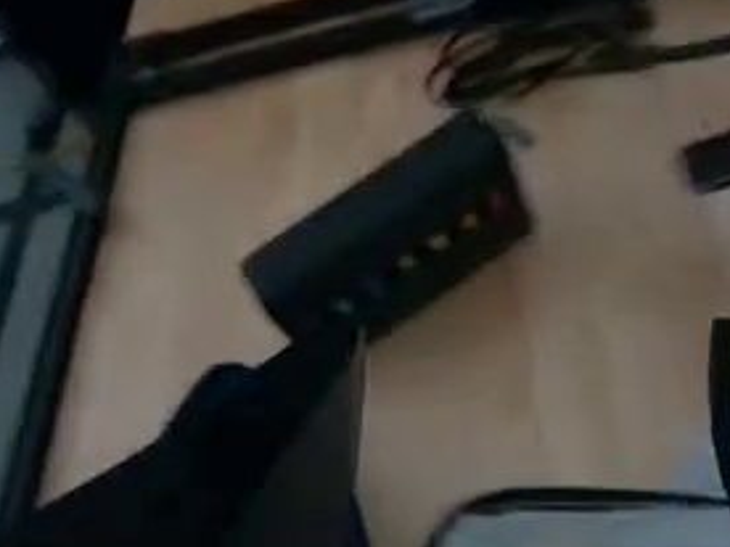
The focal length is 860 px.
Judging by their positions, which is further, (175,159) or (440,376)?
(175,159)

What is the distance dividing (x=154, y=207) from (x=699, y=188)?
1.526 feet

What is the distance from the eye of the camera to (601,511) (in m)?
0.48

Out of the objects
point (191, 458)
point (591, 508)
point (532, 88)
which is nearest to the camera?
point (191, 458)

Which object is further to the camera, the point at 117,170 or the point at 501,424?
the point at 117,170

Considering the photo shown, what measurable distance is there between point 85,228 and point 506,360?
1.248 feet

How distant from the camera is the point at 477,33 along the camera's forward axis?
68.2 cm

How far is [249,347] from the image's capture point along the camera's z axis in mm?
619

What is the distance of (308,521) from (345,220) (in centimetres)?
43.6

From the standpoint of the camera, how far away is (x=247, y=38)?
0.78 m

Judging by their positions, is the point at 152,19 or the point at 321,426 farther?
the point at 152,19

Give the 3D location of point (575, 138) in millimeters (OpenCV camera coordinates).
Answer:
(155, -100, 617)

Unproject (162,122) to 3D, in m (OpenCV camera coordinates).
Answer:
(-0.181, -0.137, 0.784)

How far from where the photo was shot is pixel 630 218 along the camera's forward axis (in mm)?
566

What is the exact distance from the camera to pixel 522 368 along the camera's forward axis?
1.767ft

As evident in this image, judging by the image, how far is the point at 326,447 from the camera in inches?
3.29

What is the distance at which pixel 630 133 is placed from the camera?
60.1 cm

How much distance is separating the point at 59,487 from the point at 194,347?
128 mm

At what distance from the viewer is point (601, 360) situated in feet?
1.71

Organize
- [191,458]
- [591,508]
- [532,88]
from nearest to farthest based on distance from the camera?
[191,458] → [591,508] → [532,88]

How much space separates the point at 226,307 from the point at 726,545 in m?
0.37

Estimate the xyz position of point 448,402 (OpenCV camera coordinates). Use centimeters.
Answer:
(5.3, 8.1, 54.4)

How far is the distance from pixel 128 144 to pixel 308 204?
21.4 cm
